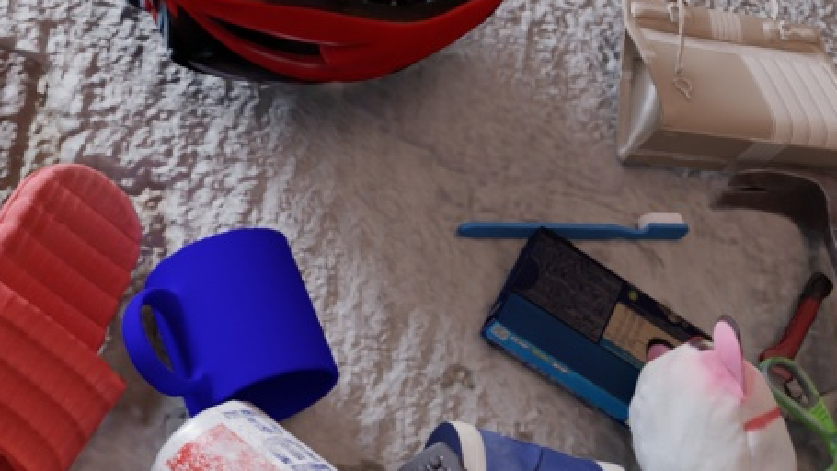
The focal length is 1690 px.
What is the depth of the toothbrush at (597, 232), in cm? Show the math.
Edges: (455, 232), (689, 225)
Actual size parallel to the image plane ≈ 14.9 cm
Size in the image = sqrt((689 - 455)^2 + (232 - 225)^2) = 234 px
Distance = focal length * actual size / size in the image = 1690 * 14.9 / 234 = 107.6 cm
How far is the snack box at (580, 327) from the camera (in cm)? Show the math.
Edges: (535, 231), (699, 340)
Actual size parallel to the image plane ≈ 12.1 cm
Size in the image = sqrt((699 - 535)^2 + (340 - 231)^2) = 197 px
Distance = focal length * actual size / size in the image = 1690 * 12.1 / 197 = 103.8 cm
